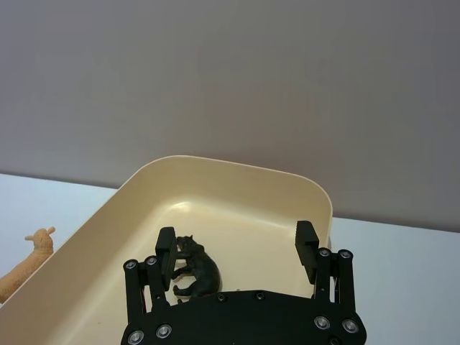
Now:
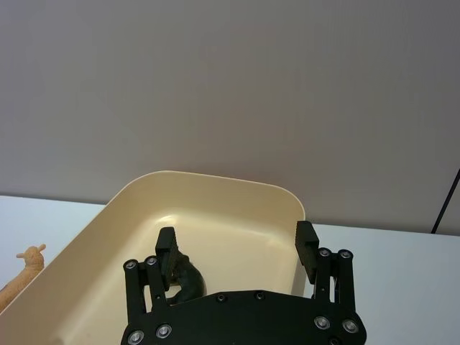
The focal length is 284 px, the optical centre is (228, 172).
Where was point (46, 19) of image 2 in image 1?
out of view
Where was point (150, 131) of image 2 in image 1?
[165, 112]
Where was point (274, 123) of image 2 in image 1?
[301, 107]
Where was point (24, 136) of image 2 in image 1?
[33, 116]
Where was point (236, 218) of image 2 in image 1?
[252, 208]
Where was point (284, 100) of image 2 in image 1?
[315, 81]
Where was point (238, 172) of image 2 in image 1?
[258, 159]
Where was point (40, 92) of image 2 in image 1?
[50, 68]
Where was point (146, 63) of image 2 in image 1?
[164, 37]
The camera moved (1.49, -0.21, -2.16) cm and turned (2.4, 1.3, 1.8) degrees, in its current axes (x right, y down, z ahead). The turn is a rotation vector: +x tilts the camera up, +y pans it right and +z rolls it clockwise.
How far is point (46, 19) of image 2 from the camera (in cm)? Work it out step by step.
Match in image 1: out of view, so can't triangulate
Depth by eye ~ 29.1 cm
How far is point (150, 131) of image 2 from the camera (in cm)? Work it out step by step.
Match in image 1: (165, 112)
Lens distortion: small
With the camera's turn undone = (165, 112) rotated by (-2.4, -1.3, -1.8) degrees = (157, 126)
Disparity in x = 157 - 150 = 7 px, too small to triangulate
Depth by eye ~ 36.1 cm
